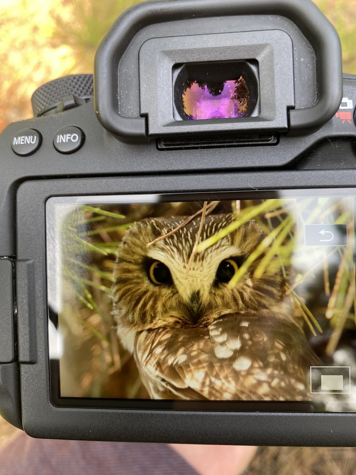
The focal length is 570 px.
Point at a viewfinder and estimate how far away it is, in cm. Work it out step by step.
Pixel: (216, 90)
Edge pixels: (174, 93), (258, 87)
Apparent span = sqrt((258 - 174)**2 + (93 - 87)**2) = 84 px
Real span ~ 1.8 cm
Depth = focal length * real span / apparent span = 570 * 1.8 / 84 = 12.2 cm
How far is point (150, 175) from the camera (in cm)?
12.7
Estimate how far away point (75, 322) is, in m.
0.13
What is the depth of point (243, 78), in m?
0.12
